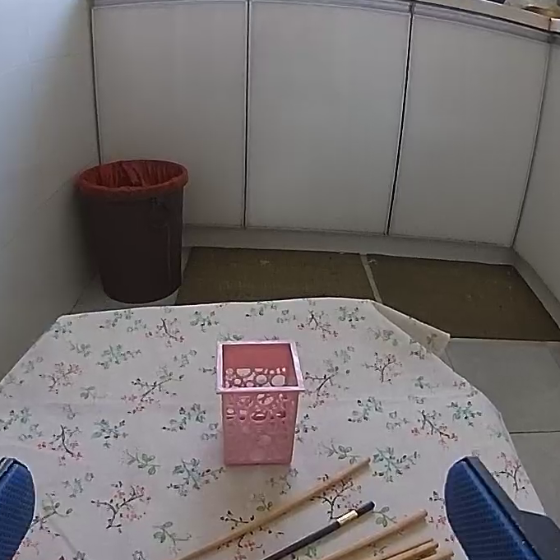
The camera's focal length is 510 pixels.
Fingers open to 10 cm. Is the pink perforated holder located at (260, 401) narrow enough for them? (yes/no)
Yes
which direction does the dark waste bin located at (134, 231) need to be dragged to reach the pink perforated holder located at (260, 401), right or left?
Right
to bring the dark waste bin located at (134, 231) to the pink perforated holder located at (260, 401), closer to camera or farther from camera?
Closer
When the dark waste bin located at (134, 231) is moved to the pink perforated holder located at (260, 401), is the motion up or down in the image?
Down
